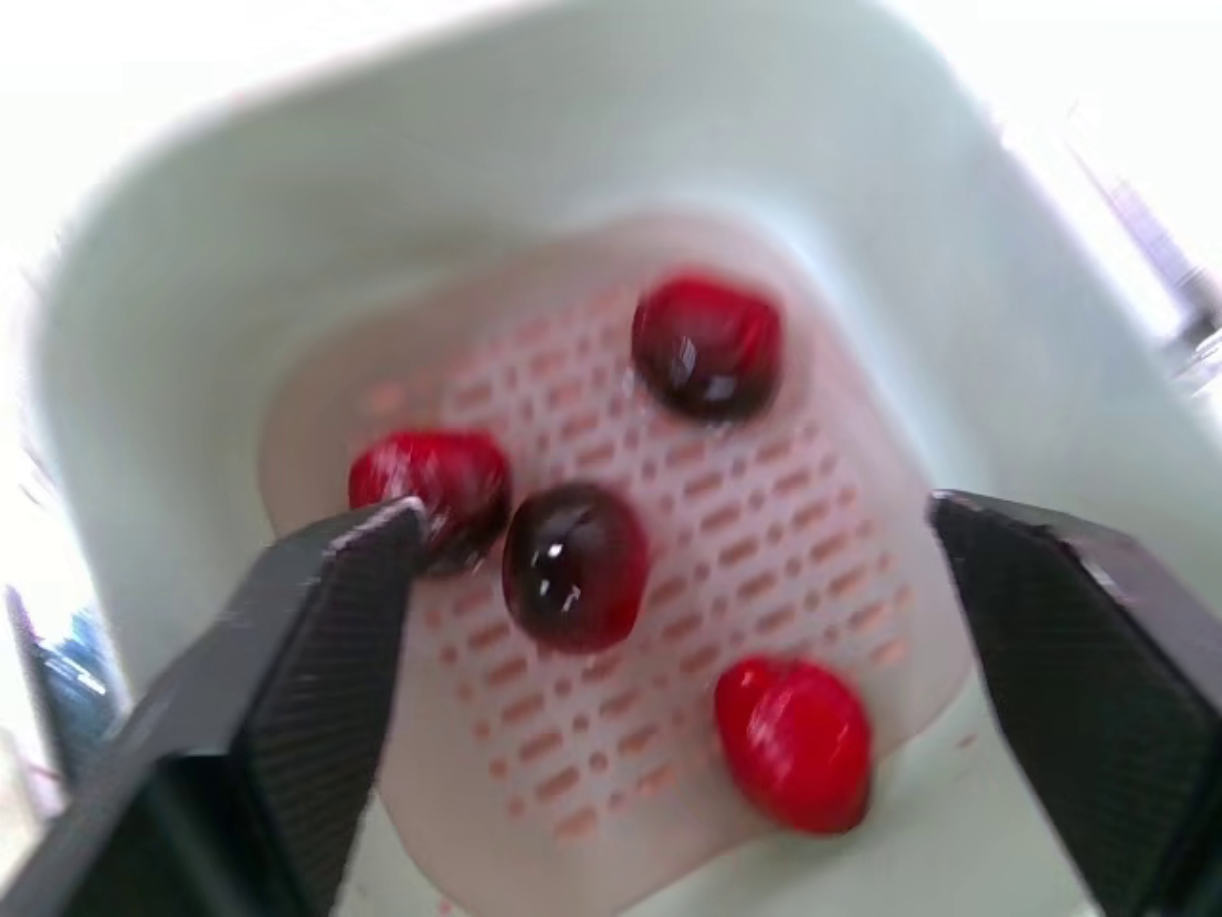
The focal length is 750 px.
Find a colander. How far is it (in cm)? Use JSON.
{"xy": [417, 239], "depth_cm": 14.0}
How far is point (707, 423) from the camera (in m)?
0.161
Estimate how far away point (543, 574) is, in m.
0.135
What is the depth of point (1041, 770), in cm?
7.8
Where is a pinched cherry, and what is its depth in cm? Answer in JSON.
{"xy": [575, 572], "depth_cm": 13.5}
